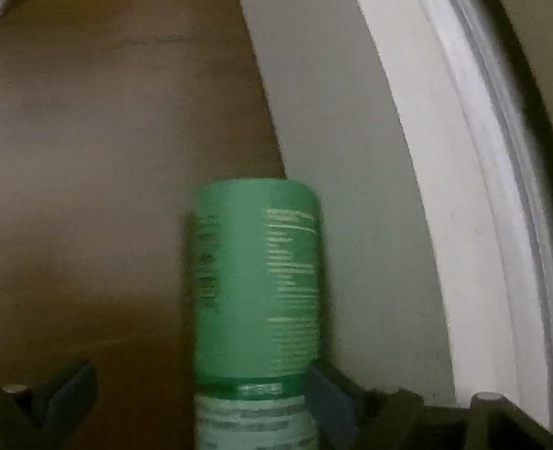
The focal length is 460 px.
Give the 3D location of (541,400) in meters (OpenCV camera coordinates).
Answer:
(0.094, 0.056, 0.130)

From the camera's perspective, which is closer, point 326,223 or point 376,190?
point 376,190

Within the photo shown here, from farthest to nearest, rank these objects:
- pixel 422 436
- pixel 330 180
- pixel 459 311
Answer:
pixel 330 180 > pixel 459 311 > pixel 422 436

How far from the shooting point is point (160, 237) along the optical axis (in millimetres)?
210

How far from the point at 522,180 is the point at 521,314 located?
0.143 ft

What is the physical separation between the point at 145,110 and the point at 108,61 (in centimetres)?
3.7

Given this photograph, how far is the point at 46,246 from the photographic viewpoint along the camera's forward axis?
0.632 feet

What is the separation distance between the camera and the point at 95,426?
182 millimetres

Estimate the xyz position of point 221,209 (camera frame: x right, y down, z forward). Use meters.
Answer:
(-0.020, -0.006, 0.168)

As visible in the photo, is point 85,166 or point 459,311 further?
point 85,166

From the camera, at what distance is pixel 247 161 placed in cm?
23.2

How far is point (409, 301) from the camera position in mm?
149

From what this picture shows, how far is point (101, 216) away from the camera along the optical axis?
20.4 centimetres

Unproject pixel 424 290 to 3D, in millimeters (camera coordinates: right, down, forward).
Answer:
(48, 20, 141)

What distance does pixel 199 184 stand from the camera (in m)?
0.22

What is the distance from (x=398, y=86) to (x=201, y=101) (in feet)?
0.40

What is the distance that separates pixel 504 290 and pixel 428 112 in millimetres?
62

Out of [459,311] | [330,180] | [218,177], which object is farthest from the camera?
[218,177]

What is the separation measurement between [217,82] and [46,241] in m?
0.12

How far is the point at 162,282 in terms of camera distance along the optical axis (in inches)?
8.11

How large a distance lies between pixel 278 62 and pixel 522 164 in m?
0.13

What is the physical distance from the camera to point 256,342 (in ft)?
0.53

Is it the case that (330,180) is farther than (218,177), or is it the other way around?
(218,177)
